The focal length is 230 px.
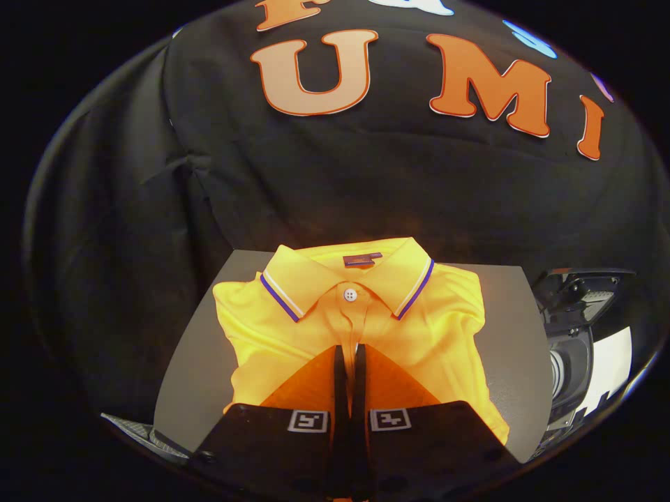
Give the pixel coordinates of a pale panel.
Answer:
(610, 359)

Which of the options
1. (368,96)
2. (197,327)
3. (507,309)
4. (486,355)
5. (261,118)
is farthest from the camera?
(261,118)

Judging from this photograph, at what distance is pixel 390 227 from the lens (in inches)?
28.01

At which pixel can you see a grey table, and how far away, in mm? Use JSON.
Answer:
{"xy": [512, 327], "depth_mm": 165}

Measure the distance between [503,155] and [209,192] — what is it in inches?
34.89

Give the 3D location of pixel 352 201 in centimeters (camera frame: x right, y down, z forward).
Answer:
(5.0, -17.1, 66.6)

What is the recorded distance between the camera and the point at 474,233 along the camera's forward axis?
2.163ft

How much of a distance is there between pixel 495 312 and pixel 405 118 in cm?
52.3

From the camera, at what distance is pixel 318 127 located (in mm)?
501

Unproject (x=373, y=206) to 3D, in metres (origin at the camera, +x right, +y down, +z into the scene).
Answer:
(0.116, -0.155, 0.665)

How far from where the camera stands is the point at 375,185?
2.007 feet

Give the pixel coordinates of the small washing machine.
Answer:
(571,366)

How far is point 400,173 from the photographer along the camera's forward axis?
0.568 meters

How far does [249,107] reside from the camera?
461 millimetres

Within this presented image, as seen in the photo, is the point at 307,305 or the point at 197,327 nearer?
the point at 307,305

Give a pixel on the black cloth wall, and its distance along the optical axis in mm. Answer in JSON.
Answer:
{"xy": [345, 188], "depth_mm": 635}

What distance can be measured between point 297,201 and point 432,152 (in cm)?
43.8

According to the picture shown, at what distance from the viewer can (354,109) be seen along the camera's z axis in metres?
0.449

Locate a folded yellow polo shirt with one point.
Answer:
(317, 327)

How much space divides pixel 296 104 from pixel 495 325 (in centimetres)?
64.9

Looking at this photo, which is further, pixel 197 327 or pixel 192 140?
pixel 192 140

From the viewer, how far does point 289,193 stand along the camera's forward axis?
0.675 meters
